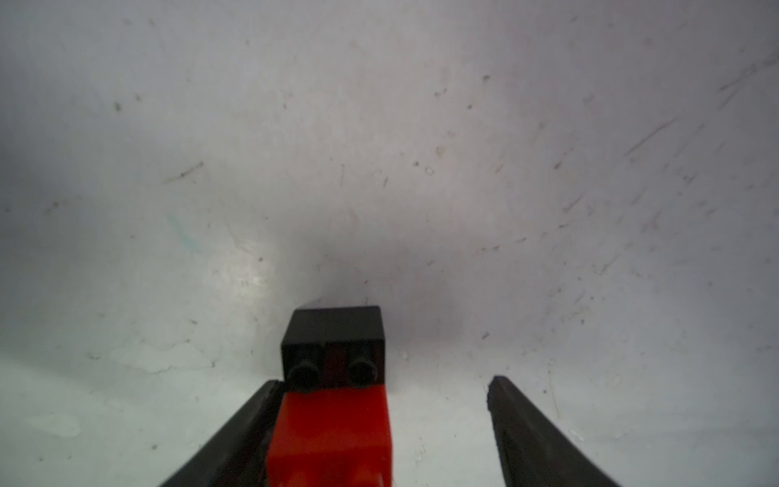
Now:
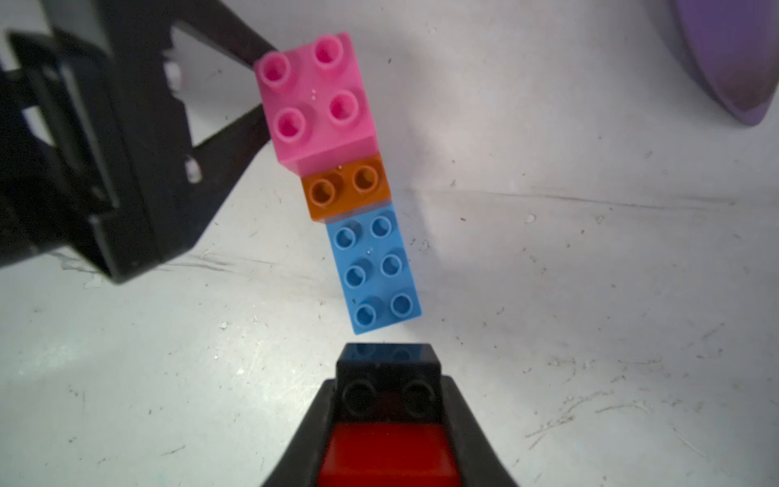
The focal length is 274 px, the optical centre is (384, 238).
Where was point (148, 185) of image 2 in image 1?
moved
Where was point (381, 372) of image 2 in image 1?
moved
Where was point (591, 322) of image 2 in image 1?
out of view
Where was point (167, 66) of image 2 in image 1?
moved
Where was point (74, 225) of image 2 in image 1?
moved
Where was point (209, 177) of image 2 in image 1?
moved
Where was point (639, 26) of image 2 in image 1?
out of view
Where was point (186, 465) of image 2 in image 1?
[213, 196]
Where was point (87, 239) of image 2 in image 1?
moved
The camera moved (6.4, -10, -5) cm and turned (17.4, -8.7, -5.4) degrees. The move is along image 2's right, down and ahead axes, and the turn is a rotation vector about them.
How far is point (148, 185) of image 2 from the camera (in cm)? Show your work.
Match in image 1: it moved, so can't triangulate
Estimated depth ~ 6.0 cm
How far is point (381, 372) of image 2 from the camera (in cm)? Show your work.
Match in image 1: it moved, so can't triangulate
Estimated depth ~ 8.0 cm
